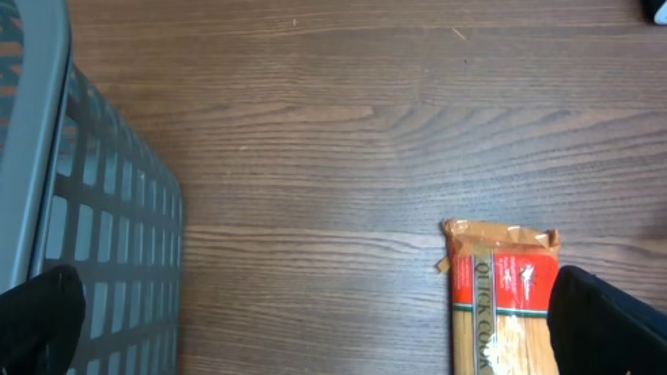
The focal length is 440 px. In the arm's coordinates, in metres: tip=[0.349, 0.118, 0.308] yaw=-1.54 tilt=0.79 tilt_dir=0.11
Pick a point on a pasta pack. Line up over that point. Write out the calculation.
Pasta pack: at (501, 254)
Going straight down, the gripper lands at: (336, 288)
Gap right in the picture ≈ 0.136 m
Gap up in the picture ≈ 0.027 m
Picture right, in the arm's axes = (cos(yaw), sin(yaw)) = (cos(-1.54), sin(-1.54)) = (0.031, -1.000)
Picture up, in the arm's axes = (-sin(yaw), cos(yaw)) = (1.000, 0.031)
Move = gap right · picture right + gap up · picture up = 0.136 · (0.031, -1.000) + 0.027 · (1.000, 0.031) = (0.031, -0.135) m
Goal = tip + move = (0.349, 0.118) + (0.031, -0.135) = (0.380, -0.017) m
Length of the move = √(0.031² + (-0.135)²) = 0.139 m
Lined up already (within 0.02 m)? 0.139 ≥ 0.02, so no
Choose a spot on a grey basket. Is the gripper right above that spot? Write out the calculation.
Grey basket: at (25, 186)
Going straight down, the gripper lands at: (336, 288)
Gap right in the picture ≈ -0.100 m
Gap up in the picture ≈ 0.032 m
Picture right, in the arm's axes = (cos(yaw), sin(yaw)) = (cos(-1.54), sin(-1.54)) = (0.031, -1.000)
Picture up, in the arm's axes = (-sin(yaw), cos(yaw)) = (1.000, 0.031)
Move = gap right · picture right + gap up · picture up = -0.100 · (0.031, -1.000) + 0.032 · (1.000, 0.031) = (0.029, 0.101) m
Goal = tip + move = (0.349, 0.118) + (0.029, 0.101) = (0.378, 0.219) m
Length of the move = √(0.029² + 0.101²) = 0.105 m
Lined up (within 0.02 m)? 0.105 ≥ 0.02, so no
